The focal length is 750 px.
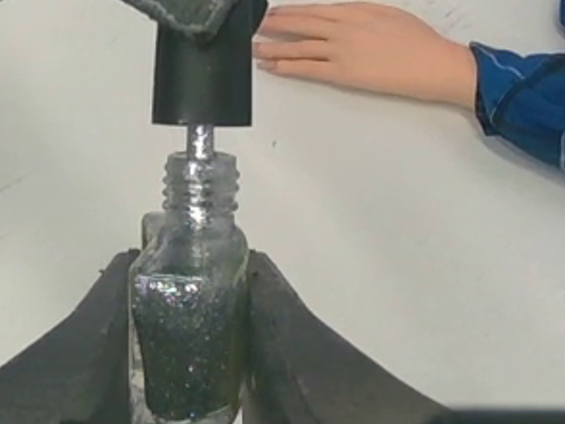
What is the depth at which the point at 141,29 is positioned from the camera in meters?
0.654

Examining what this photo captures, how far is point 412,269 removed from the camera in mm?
523

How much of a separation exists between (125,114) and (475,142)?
0.274 m

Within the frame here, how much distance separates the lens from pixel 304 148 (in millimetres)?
579

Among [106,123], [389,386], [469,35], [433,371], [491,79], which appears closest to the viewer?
[389,386]

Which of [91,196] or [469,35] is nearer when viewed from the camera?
[91,196]

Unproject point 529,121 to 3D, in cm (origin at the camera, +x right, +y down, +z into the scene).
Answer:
(17.1, -6.4, 54.2)

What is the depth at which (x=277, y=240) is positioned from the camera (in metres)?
0.536

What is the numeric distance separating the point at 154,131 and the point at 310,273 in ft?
0.572

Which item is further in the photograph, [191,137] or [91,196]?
[91,196]

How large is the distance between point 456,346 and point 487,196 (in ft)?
0.395

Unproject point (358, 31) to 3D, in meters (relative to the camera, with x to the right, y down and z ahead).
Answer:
(0.059, -0.143, 0.595)

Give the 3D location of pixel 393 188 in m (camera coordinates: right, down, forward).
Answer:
(0.079, -0.017, 0.559)

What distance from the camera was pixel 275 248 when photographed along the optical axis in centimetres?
53.3

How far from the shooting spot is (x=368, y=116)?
59.7 centimetres

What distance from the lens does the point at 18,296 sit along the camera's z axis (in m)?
0.511

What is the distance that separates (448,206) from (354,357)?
46.9cm

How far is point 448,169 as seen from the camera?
568 mm

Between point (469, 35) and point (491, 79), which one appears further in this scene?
point (469, 35)

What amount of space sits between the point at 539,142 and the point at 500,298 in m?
0.116

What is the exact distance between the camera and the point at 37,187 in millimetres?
561

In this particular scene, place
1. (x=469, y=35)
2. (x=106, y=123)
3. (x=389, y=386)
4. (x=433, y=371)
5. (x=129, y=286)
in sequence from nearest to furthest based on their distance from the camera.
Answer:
(x=389, y=386), (x=129, y=286), (x=433, y=371), (x=106, y=123), (x=469, y=35)

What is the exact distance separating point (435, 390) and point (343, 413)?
16.57 inches
